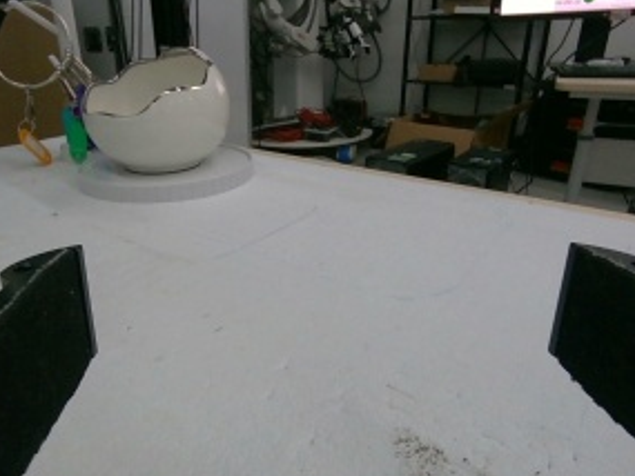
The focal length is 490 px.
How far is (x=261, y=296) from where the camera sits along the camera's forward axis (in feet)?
0.841

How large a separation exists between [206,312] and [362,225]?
0.150 m

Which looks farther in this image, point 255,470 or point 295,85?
point 295,85

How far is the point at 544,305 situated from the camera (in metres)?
0.254

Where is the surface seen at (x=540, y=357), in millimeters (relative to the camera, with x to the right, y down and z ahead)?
(93, 51, 214)

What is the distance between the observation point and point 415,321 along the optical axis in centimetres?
23.8

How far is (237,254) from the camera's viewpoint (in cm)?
30.5

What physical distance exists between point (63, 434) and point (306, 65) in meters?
2.621

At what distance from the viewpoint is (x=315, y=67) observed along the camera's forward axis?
264.9 centimetres

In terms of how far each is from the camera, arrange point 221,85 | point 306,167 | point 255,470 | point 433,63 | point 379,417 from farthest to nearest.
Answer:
1. point 433,63
2. point 306,167
3. point 221,85
4. point 379,417
5. point 255,470

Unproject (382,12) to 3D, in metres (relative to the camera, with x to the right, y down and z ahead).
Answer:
(0.359, -1.284, 2.807)

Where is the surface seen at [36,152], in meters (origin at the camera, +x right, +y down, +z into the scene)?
(-0.315, -0.097, 0.514)

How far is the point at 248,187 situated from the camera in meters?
0.440

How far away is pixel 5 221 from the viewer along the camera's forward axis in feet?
1.170

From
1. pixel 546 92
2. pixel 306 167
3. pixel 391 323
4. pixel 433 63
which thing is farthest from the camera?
pixel 433 63

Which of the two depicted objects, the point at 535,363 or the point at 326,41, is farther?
the point at 326,41

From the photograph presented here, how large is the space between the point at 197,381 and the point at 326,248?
0.476 ft

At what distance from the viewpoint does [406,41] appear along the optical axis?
2.790 m

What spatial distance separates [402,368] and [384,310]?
0.046 m

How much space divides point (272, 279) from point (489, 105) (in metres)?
2.776

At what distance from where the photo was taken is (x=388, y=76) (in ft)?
9.547

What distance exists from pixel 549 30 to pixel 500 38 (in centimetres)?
23.0

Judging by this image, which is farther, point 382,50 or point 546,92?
point 382,50
